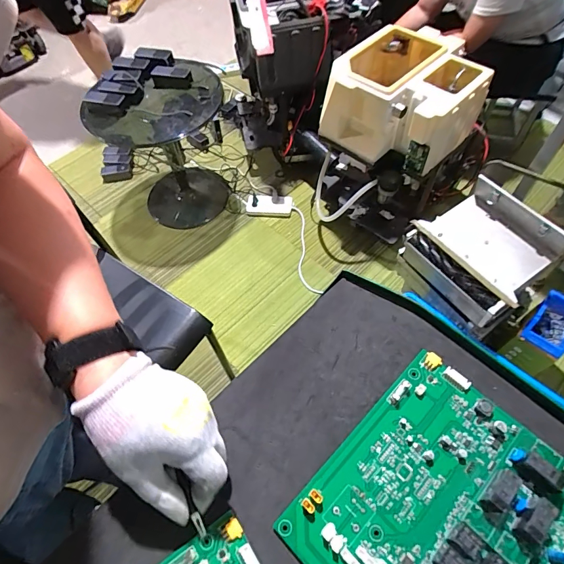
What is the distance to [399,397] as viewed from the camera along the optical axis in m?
0.337

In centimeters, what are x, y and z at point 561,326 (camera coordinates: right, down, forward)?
(75.8, 12.2, 103.8)

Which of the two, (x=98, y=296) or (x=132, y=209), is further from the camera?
(x=132, y=209)

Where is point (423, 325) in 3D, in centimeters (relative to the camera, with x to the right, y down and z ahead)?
(14.2, 4.3, 38.1)

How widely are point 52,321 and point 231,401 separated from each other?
6.45 inches

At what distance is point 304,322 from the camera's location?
39.0 cm

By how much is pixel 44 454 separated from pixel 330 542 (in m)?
0.254

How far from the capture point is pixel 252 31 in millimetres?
1217

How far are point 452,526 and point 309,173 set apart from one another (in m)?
1.484

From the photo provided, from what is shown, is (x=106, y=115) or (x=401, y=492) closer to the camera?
(x=401, y=492)

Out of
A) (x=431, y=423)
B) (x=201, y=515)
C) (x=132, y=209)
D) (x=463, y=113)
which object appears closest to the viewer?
(x=201, y=515)

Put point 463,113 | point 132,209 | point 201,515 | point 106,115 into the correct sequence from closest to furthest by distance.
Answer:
point 201,515, point 463,113, point 106,115, point 132,209

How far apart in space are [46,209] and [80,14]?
170.6cm

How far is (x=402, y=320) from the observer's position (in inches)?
15.27

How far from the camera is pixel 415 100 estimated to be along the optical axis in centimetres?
103.4

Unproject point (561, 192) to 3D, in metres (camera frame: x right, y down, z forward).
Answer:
(0.848, -0.271, 1.159)

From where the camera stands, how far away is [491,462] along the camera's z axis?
1.034 feet

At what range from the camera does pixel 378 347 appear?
375 millimetres

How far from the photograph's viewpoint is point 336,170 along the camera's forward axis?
147.0cm

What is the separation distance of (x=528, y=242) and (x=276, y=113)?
39.66 inches

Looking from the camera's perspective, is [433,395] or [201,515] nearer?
[201,515]

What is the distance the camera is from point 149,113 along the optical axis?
48.78 inches

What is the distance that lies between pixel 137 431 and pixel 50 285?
124 millimetres
